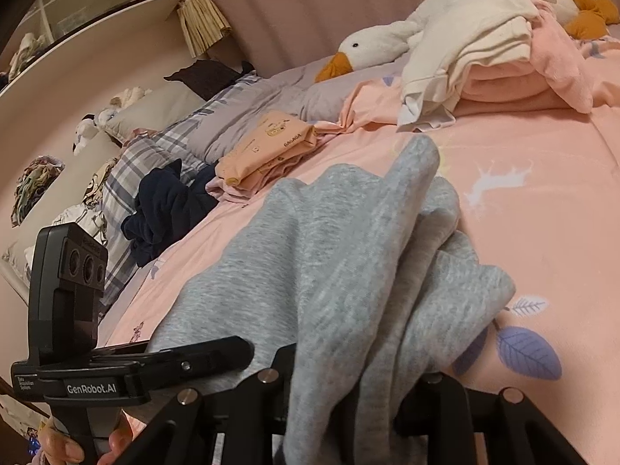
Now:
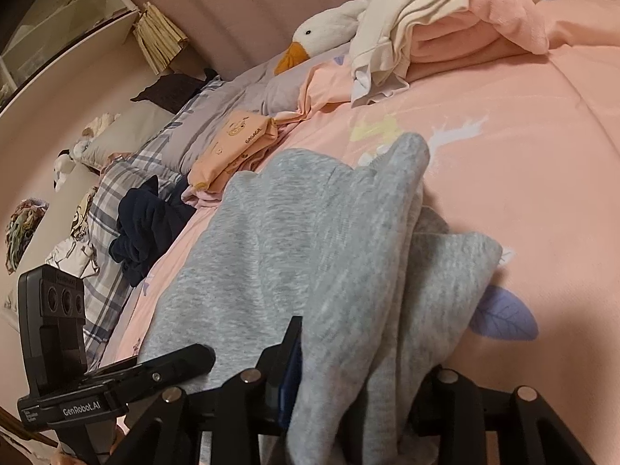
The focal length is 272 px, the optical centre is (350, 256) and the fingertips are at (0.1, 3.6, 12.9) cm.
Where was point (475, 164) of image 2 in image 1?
[518, 214]
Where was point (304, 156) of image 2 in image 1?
[355, 173]
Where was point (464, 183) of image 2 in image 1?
[507, 231]
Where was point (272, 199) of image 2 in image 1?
[319, 211]
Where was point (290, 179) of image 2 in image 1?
[339, 193]
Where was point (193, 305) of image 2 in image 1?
[237, 296]
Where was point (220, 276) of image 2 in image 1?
[272, 274]
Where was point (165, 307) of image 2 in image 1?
[201, 293]
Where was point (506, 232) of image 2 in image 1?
[543, 283]
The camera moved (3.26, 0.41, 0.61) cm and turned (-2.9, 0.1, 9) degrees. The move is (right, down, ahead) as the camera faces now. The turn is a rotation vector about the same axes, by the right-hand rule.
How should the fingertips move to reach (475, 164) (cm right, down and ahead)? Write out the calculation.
Same point in image 1: (518, 214)
Lens distortion: too large to triangulate
Estimated depth: about 16.4 cm
Right of the camera: about 8.6 cm
Down from the camera: about -6.3 cm
From the fingertips = (right, down, depth) - fingertips = (8.6, -6.3, 16.4) - (0.1, 3.6, 12.9) = (8.5, -9.9, 3.5) cm
Between the fingers? no
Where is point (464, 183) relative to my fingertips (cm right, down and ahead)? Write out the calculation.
Same point in image 1: (507, 231)
Lens distortion: too large to triangulate
Estimated depth: about 16.0 cm
Right of the camera: about 7.4 cm
Down from the camera: about -4.7 cm
From the fingertips = (right, down, depth) - fingertips = (7.4, -4.7, 16.0) - (0.1, 3.6, 12.9) = (7.3, -8.3, 3.1) cm
Between the fingers? no
